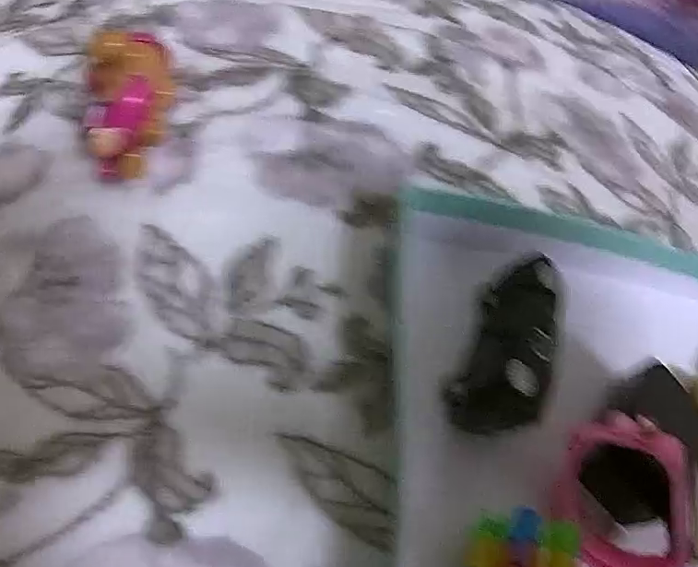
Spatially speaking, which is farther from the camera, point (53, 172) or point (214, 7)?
point (214, 7)

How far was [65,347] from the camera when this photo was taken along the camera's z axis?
18.9 centimetres

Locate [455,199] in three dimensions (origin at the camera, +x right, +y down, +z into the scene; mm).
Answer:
(41, -34, 218)

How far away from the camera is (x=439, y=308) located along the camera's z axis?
0.223 meters

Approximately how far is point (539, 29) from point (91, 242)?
0.327m

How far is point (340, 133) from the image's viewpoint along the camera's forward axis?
0.864 feet

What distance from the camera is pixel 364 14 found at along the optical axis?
0.323 m

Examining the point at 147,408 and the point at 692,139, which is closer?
the point at 147,408

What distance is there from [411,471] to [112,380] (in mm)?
111

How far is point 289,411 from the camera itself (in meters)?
0.193

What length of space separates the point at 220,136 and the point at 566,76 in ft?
0.737

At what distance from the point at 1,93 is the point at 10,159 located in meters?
0.056

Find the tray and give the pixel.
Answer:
(397, 455)

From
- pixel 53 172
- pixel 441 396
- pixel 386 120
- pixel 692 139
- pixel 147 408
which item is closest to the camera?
pixel 147 408

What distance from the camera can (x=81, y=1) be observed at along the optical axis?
0.298m

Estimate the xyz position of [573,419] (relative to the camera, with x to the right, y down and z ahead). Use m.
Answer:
(0.091, 0.050, 0.212)

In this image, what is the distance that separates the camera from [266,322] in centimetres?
20.9

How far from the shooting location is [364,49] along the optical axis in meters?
0.298
